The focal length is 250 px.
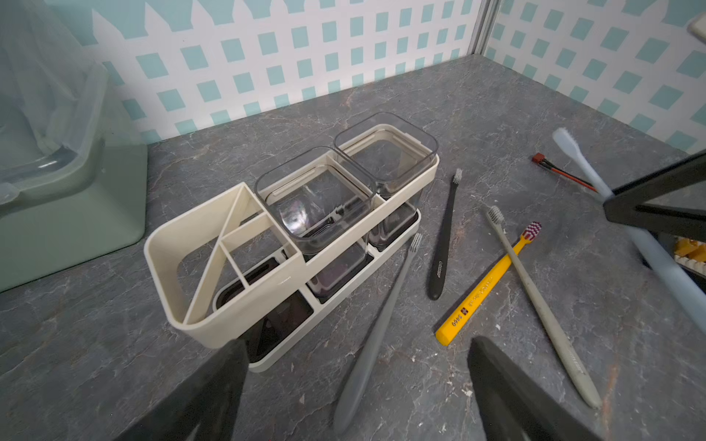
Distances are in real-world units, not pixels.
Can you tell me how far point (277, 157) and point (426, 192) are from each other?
0.755ft

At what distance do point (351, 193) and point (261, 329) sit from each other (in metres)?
0.135

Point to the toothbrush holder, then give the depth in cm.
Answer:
(229, 320), 13.4 cm

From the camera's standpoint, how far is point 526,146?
403 mm

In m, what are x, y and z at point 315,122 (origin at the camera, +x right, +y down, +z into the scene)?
(-0.074, -0.154, 0.444)

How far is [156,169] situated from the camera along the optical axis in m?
0.364

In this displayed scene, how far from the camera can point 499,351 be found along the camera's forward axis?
0.274 ft

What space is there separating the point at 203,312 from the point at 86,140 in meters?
0.208

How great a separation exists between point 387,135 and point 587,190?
0.312 meters

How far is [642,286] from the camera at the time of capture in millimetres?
259

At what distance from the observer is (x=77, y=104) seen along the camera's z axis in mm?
234

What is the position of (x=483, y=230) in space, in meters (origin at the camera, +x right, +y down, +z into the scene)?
(0.155, 0.020, 0.301)

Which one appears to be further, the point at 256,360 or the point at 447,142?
the point at 447,142

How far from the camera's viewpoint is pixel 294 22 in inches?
17.15

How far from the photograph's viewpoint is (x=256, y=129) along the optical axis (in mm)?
428

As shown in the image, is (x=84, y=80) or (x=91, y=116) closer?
(x=91, y=116)

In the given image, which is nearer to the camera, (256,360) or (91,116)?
(256,360)

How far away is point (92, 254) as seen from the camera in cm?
26.1
